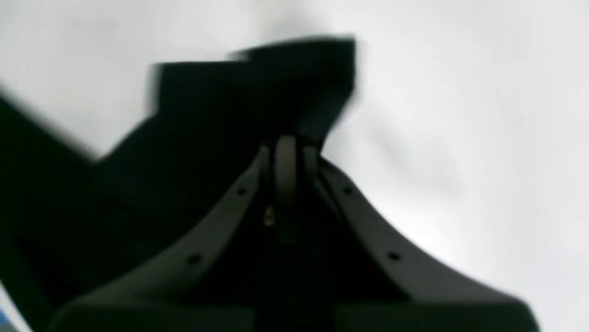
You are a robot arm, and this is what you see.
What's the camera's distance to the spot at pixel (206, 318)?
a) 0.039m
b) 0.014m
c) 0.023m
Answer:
a
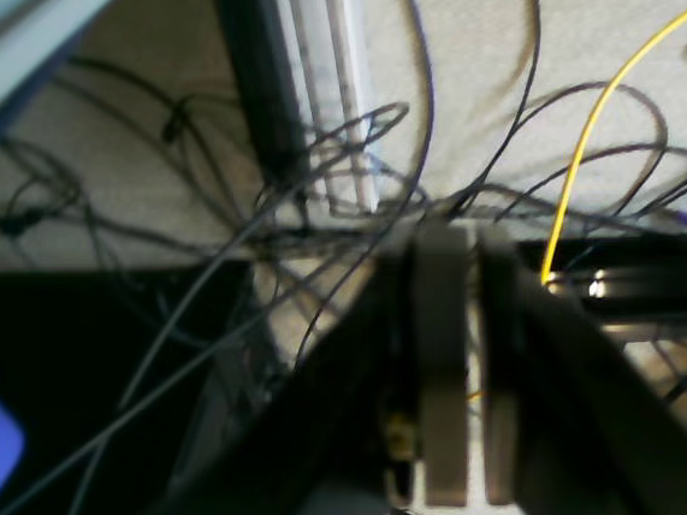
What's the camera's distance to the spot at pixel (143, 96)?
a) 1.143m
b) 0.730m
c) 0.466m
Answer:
b
